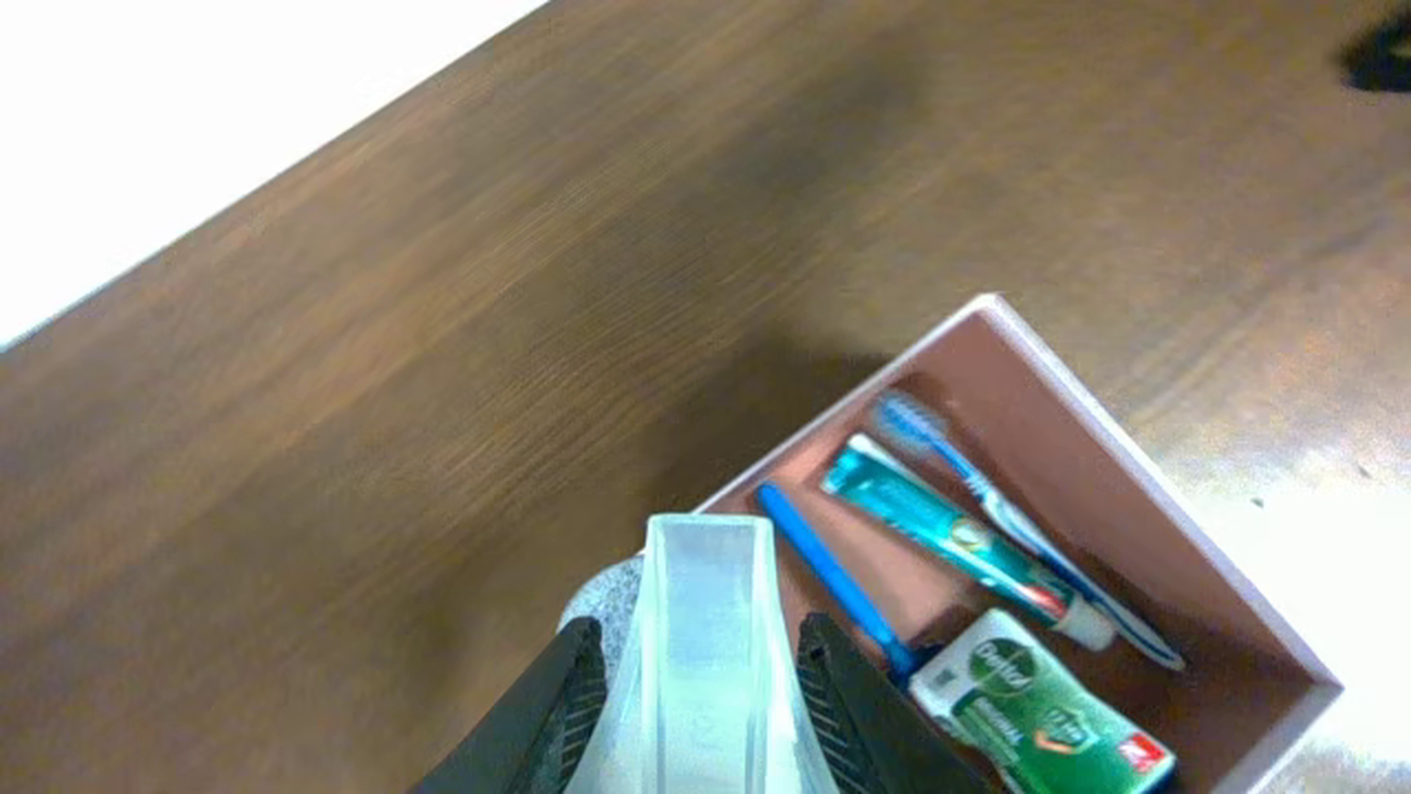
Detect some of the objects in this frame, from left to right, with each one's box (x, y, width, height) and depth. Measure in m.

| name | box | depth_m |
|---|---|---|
| pink box | [701, 296, 642, 496] | 0.290 |
| blue pen | [756, 483, 163, 201] | 0.356 |
| teal tube | [822, 434, 291, 217] | 0.358 |
| blue toothbrush | [873, 390, 313, 280] | 0.363 |
| green and white box | [911, 609, 264, 185] | 0.302 |

